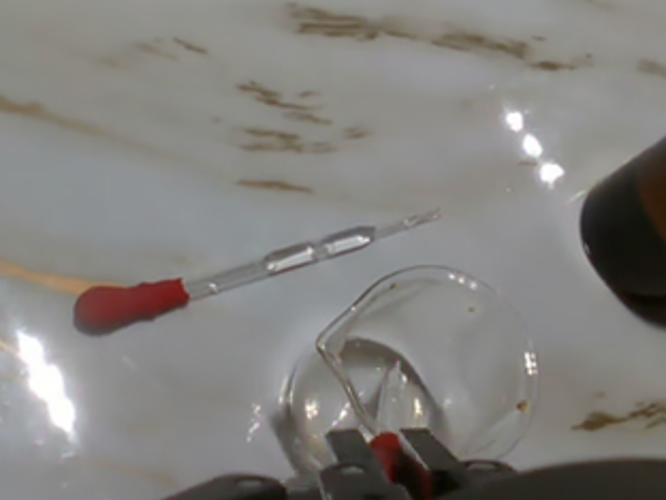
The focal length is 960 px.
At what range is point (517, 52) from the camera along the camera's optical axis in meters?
0.409

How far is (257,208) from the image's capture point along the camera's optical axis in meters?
0.352

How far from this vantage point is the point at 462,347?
36.0 centimetres

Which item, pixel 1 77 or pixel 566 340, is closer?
pixel 1 77

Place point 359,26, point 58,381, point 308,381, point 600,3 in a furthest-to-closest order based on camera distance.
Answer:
point 600,3 > point 359,26 > point 308,381 > point 58,381

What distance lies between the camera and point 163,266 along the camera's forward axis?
0.334 m

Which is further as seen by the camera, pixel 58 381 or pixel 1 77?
pixel 1 77

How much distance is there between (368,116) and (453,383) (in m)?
0.107

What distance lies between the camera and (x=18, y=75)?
0.340 m

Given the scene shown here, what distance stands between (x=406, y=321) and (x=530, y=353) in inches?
1.91

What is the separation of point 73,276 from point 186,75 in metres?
0.090

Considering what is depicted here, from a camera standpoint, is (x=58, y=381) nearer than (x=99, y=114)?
Yes

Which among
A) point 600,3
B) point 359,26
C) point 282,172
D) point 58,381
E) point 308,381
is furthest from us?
point 600,3

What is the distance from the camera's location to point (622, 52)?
1.395 feet

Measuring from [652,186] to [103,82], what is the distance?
199 mm

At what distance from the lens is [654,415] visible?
1.227 feet

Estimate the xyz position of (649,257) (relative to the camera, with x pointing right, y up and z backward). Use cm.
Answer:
(11.3, -0.3, -36.3)

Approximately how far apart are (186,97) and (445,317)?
12.6 cm

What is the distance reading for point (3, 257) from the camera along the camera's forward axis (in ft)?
1.043

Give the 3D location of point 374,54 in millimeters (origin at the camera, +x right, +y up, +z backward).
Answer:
(16, 78, -389)

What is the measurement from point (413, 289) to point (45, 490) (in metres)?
0.147

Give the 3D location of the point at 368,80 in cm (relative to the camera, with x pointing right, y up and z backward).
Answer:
(1.4, 6.7, -38.4)

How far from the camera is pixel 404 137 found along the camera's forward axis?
380mm
